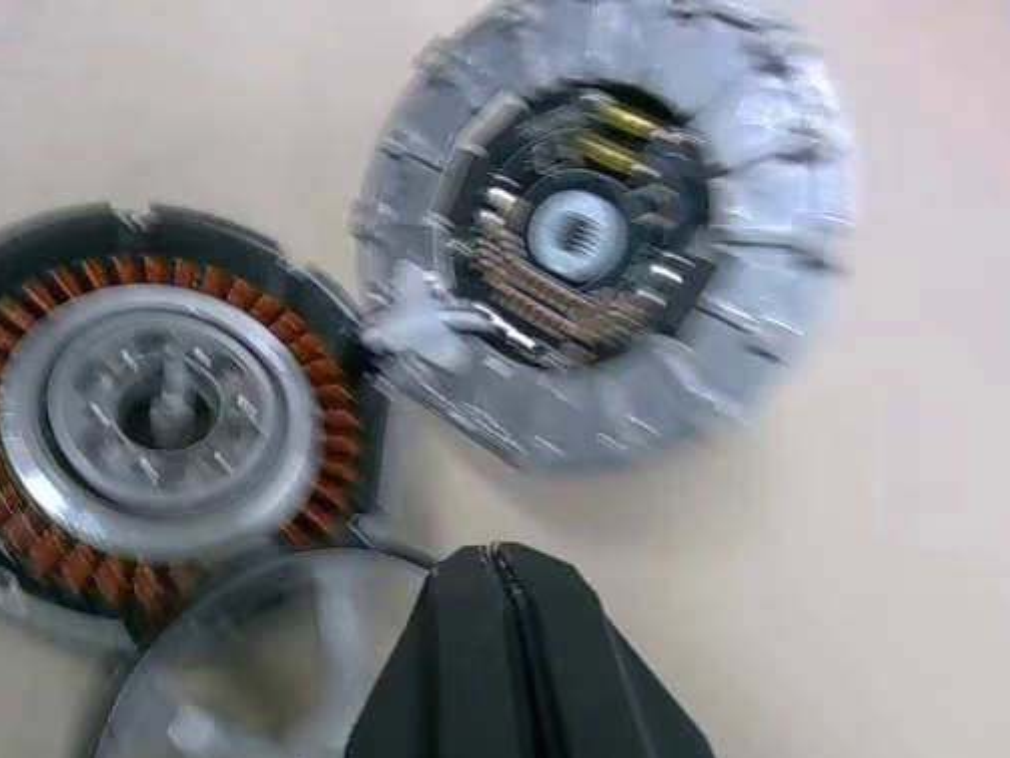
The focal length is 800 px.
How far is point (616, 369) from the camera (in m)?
0.151
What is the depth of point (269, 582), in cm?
14.7
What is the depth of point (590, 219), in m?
0.153
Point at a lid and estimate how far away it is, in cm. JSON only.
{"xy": [604, 209], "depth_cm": 15.2}
